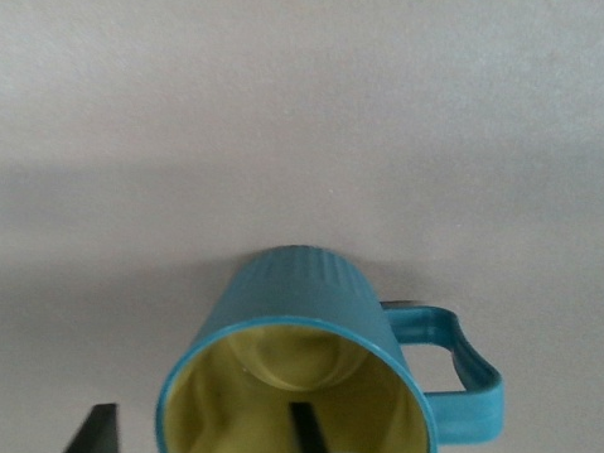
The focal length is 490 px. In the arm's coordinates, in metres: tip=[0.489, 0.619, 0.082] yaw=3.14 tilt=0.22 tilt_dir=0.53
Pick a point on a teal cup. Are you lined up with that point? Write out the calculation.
Teal cup: pixel (314, 384)
Spot straight below the gripper: (231, 356)
Gap right in the image ≈ 0.036 m
Gap up in the image ≈ -0.016 m
Image right, in the arm's axes = (cos(yaw), sin(yaw)) = (cos(3.14), sin(3.14)) = (-1.000, 0.002)
Image up, in the arm's axes = (-sin(yaw), cos(yaw)) = (-0.002, -1.000)
Move = gap right * image right + gap up * image up = 0.036 * (-1.000, 0.002) + (-0.016) * (-0.002, -1.000) = (-0.036, 0.016) m
Goal = tip + move = (0.489, 0.619) + (-0.036, 0.016) = (0.453, 0.635) m
Length of the move = sqrt((-0.036)^2 + 0.016^2) = 0.039 m
Lined up (within 0.02 m)? 0.039 >= 0.02, so no
